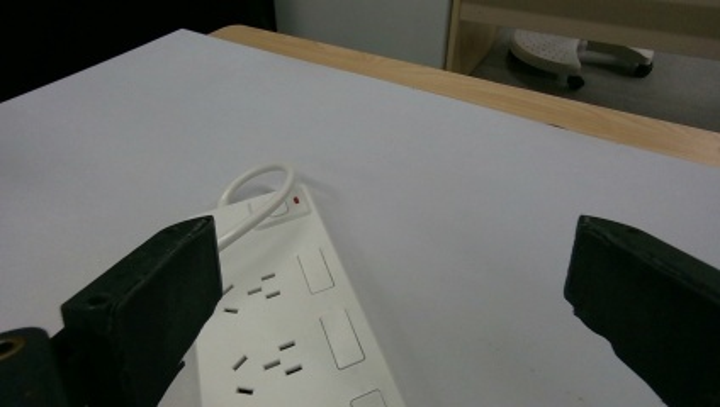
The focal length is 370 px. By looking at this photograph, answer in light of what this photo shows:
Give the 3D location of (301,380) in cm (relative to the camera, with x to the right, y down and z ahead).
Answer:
(-2.6, 8.1, 16.8)

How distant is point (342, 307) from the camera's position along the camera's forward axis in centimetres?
19.3

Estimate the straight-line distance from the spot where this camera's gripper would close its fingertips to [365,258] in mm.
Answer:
136

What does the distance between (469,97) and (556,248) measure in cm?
23.1

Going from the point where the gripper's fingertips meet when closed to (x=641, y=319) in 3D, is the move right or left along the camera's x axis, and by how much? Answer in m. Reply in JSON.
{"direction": "right", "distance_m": 0.046}

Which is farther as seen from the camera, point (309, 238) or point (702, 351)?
point (309, 238)

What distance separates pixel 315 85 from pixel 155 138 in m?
0.174

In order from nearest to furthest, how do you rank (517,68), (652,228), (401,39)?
(652,228) < (401,39) < (517,68)

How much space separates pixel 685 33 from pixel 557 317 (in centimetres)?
130.3

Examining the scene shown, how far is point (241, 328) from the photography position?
188mm

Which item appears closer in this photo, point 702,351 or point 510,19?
point 702,351

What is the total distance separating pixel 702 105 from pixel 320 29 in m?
1.551

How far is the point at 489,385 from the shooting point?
0.186 metres

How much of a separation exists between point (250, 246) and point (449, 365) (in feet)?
0.433

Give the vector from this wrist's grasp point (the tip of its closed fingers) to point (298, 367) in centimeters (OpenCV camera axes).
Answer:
(-3.8, 6.9, 6.1)

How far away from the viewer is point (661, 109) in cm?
142.5

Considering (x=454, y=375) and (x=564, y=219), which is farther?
(x=564, y=219)

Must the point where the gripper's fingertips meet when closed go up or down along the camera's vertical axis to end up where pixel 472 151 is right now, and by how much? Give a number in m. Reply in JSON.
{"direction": "up", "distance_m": 0.054}

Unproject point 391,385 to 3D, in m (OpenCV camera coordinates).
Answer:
(0.015, 0.082, 0.165)

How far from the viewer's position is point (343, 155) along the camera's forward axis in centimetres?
32.5

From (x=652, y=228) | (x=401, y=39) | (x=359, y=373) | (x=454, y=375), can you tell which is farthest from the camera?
(x=401, y=39)

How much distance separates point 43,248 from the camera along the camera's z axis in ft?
0.862

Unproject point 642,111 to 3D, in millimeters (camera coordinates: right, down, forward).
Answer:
(1102, -363, 1417)

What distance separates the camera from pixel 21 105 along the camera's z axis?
41.4cm

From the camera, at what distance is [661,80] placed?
1.575 meters

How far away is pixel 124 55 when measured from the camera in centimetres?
50.3

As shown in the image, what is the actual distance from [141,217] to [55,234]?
62mm
